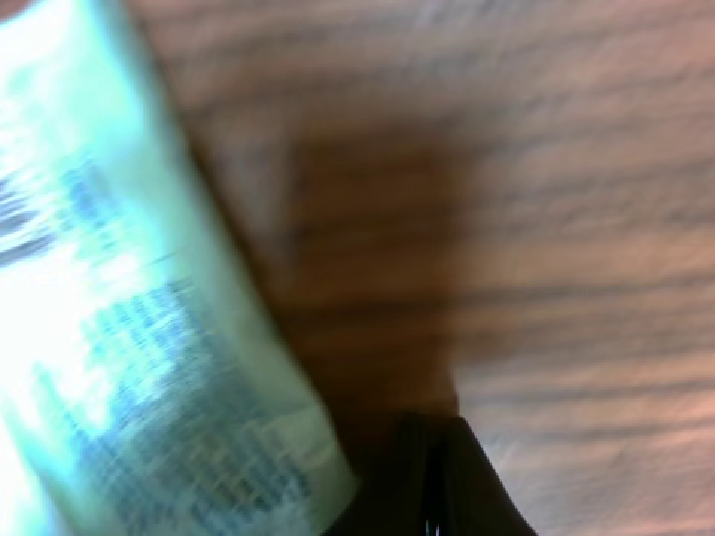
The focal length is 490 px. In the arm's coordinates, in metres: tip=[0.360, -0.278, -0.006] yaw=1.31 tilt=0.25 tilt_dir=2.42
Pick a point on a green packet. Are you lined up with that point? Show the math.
Green packet: at (158, 408)
Going straight down, the gripper lands at: (425, 435)
Gap right in the picture ≈ -0.049 m
Gap up in the picture ≈ 0.010 m
Picture right, in the arm's axes = (cos(yaw), sin(yaw)) = (cos(1.31), sin(1.31)) = (0.258, 0.966)
Picture up, in the arm's axes = (-sin(yaw), cos(yaw)) = (-0.966, 0.258)
Move = gap right × picture right + gap up × picture up = -0.049 × (0.258, 0.966) + 0.010 × (-0.966, 0.258) = (-0.022, -0.045) m
New position = tip + move = (0.360, -0.278) + (-0.022, -0.045) = (0.338, -0.323) m
Distance to move = √((-0.022)² + (-0.045)²) = 0.050 m
Lined up (within 0.02 m)? 0.050 ≥ 0.02, so no
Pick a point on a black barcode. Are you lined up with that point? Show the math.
Black barcode: at (3, 235)
Going straight down, the gripper lands at: (425, 435)
Gap right in the picture ≈ -0.071 m
Gap up in the picture ≈ 0.041 m
Picture right, in the arm's axes = (cos(yaw), sin(yaw)) = (cos(1.31), sin(1.31)) = (0.258, 0.966)
Picture up, in the arm's axes = (-sin(yaw), cos(yaw)) = (-0.966, 0.258)
Move = gap right × picture right + gap up × picture up = -0.071 × (0.258, 0.966) + 0.041 × (-0.966, 0.258) = (-0.058, -0.058) m
New position = tip + move = (0.360, -0.278) + (-0.058, -0.058) = (0.302, -0.336) m
Distance to move = √((-0.058)² + (-0.058)²) = 0.082 m
Lined up (within 0.02 m)? 0.082 ≥ 0.02, so no
